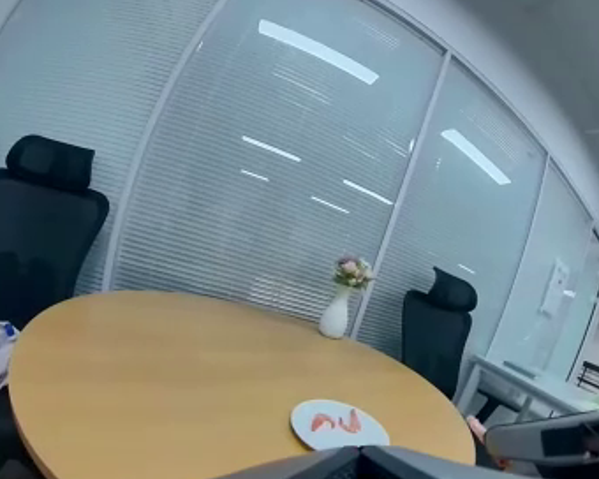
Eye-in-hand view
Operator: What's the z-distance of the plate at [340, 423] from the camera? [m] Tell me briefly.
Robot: Seen from the camera, the plate at [340, 423] lies at a depth of 0.334 m.
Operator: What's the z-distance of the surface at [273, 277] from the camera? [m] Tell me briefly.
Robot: Seen from the camera, the surface at [273, 277] lies at a depth of 1.101 m.
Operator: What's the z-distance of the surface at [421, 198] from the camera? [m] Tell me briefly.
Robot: Seen from the camera, the surface at [421, 198] lies at a depth of 1.231 m.
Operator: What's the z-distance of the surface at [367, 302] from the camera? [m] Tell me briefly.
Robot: Seen from the camera, the surface at [367, 302] lies at a depth of 1.169 m.
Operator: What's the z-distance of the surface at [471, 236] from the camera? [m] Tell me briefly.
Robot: Seen from the camera, the surface at [471, 236] lies at a depth of 1.303 m.
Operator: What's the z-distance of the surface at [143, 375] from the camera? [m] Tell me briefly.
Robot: Seen from the camera, the surface at [143, 375] lies at a depth of 0.340 m.
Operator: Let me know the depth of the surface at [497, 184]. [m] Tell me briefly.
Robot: Looking through the camera, the surface at [497, 184] is about 1.348 m away.
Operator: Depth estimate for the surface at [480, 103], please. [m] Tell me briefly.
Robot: The camera is separated from the surface at [480, 103] by 1.322 m.
